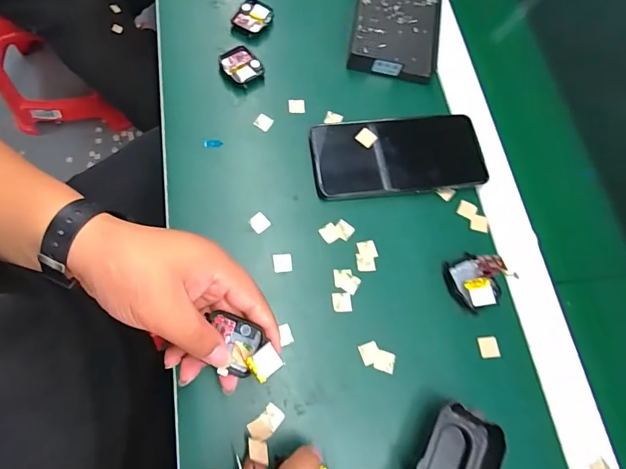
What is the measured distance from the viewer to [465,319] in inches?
15.06

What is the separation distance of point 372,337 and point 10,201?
30.0cm

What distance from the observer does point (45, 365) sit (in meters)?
0.289

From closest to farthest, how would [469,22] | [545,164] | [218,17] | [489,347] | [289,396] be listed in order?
1. [289,396]
2. [489,347]
3. [218,17]
4. [469,22]
5. [545,164]

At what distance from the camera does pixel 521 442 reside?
0.358m

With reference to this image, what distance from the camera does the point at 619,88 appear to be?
1023mm

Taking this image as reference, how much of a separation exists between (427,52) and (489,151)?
0.125 metres

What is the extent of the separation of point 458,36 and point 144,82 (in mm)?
565

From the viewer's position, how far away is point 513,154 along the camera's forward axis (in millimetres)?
1225

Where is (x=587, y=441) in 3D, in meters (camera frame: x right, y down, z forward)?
(0.212, 0.162, 0.370)

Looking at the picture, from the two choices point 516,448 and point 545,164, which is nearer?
point 516,448

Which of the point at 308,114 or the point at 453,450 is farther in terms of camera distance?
the point at 308,114

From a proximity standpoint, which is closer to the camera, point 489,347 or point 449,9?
point 489,347

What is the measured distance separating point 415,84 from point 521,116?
854mm

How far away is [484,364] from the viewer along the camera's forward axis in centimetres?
37.5

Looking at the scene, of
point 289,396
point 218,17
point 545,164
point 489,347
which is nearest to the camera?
point 289,396

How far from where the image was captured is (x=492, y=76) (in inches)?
43.61

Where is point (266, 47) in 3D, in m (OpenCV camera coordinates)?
(-0.053, -0.206, 0.431)

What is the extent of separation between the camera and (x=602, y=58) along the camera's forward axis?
3.258 ft

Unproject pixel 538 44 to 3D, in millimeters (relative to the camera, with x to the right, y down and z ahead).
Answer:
(521, -452, 1013)

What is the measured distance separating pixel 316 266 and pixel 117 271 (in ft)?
0.590

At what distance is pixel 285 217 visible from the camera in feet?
1.244
